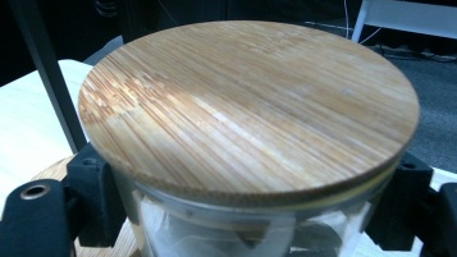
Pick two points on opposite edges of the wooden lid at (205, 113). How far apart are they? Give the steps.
Real size ≈ 7.3 cm
Opposite edges: (81, 113), (417, 113)
Size in pixels = 417 - 81 = 336 px
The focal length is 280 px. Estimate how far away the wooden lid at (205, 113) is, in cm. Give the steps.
Distance = focal length × real size / size in pixels = 280 × 7.3 / 336 = 6.1 cm
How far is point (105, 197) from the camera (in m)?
0.071
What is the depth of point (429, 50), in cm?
170.5
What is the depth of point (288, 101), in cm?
6.4
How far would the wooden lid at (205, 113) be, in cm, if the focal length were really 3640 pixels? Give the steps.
Distance = focal length × real size / size in pixels = 3640 × 7.3 / 336 = 79.1 cm
